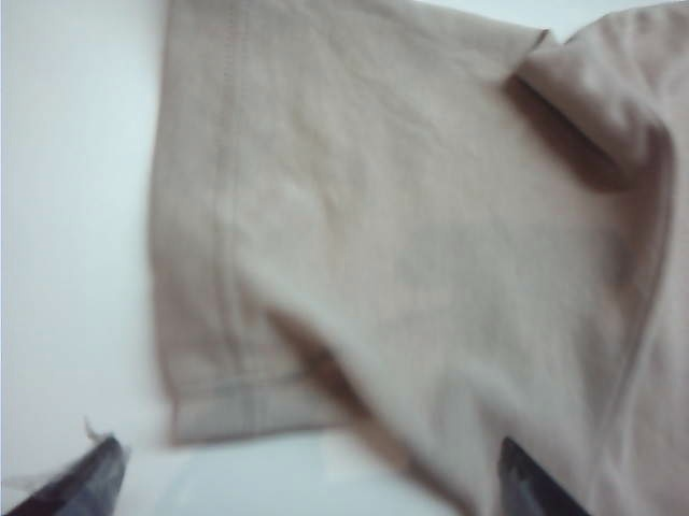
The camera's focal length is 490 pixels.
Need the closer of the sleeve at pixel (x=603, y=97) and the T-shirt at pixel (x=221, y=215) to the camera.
The T-shirt.
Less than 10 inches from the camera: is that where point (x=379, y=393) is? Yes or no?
Yes.
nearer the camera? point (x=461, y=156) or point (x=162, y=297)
Point (x=162, y=297).
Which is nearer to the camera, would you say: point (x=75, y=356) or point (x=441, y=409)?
Point (x=75, y=356).
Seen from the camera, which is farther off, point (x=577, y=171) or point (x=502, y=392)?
Point (x=577, y=171).
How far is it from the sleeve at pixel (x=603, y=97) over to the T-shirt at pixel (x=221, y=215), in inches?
~6.8 inches.
